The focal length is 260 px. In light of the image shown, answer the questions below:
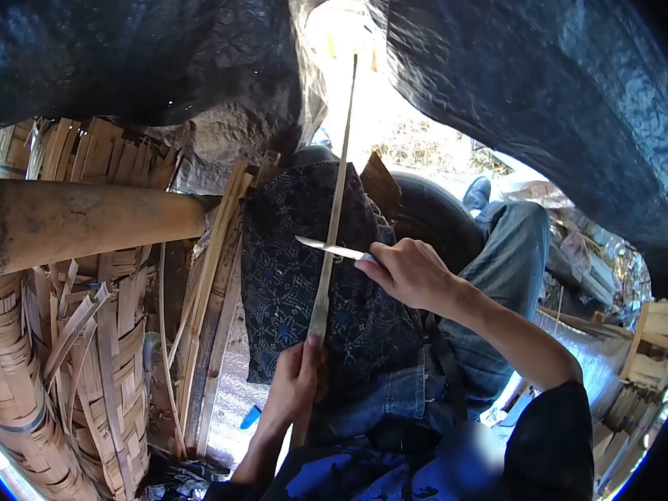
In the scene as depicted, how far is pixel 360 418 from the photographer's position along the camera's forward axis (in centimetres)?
28.0

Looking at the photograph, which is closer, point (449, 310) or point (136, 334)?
point (449, 310)

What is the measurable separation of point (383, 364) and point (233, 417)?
0.447 m

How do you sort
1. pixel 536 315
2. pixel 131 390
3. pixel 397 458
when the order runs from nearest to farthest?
pixel 397 458
pixel 131 390
pixel 536 315

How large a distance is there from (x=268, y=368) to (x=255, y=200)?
0.253 m

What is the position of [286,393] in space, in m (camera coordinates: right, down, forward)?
(-0.053, 0.168, 0.263)

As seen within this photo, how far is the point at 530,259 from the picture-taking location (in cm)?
35.7

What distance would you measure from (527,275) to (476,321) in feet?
0.604

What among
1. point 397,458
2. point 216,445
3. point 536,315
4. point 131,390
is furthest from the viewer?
point 216,445

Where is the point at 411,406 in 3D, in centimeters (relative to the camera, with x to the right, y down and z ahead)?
(9.8, 19.0, 26.1)

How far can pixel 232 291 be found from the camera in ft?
1.526

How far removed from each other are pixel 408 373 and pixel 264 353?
0.206 meters

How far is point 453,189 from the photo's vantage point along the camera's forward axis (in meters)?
0.990

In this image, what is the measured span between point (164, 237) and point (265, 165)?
21.7cm

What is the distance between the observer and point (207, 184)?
0.685 metres

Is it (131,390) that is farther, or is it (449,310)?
(131,390)

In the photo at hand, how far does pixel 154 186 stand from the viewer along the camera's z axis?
0.359m

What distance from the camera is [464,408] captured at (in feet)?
0.931

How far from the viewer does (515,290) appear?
347 mm

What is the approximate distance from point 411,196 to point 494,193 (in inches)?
27.88

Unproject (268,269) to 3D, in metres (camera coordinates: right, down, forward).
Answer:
(-0.090, 0.027, 0.347)

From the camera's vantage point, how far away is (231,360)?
1.613 feet

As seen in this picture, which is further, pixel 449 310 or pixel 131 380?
pixel 131 380
